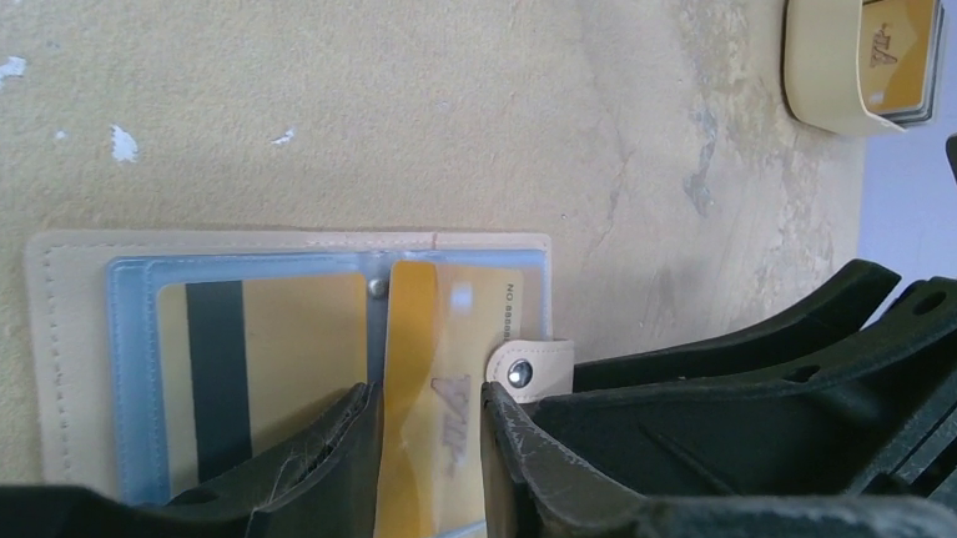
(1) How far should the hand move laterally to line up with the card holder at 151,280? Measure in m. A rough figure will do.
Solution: Roughly 0.06 m left for the card holder at 151,280.
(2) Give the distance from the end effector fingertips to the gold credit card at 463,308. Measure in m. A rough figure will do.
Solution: Approximately 0.04 m.
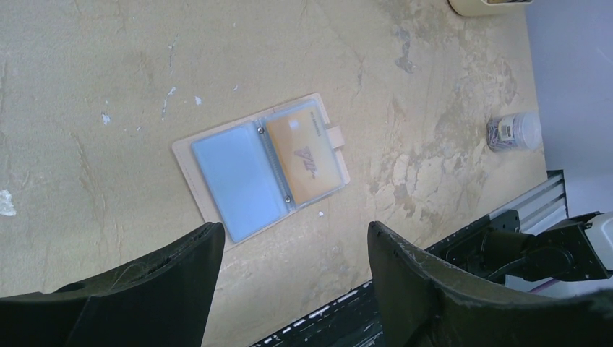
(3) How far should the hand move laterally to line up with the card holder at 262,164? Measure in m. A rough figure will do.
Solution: Roughly 0.04 m left for the card holder at 262,164.
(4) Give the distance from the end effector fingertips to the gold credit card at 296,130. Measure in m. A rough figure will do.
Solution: Approximately 0.16 m.
